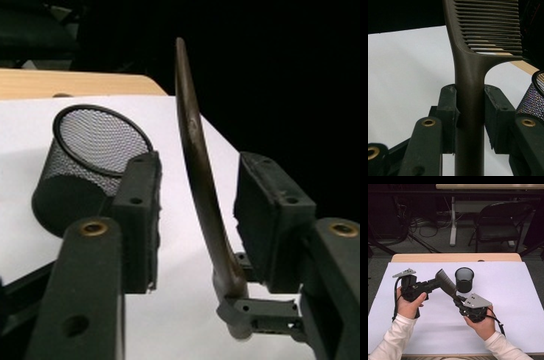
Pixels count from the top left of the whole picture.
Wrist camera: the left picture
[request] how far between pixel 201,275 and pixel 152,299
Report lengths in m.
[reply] 0.072 metres
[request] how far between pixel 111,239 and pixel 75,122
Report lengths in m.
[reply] 0.252 metres
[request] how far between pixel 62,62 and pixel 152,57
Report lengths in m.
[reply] 0.453 metres
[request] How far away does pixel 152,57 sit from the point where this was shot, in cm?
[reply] 148.7 centimetres
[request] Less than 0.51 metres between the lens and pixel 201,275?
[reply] Yes
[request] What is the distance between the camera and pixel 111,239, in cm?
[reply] 7.0 centimetres
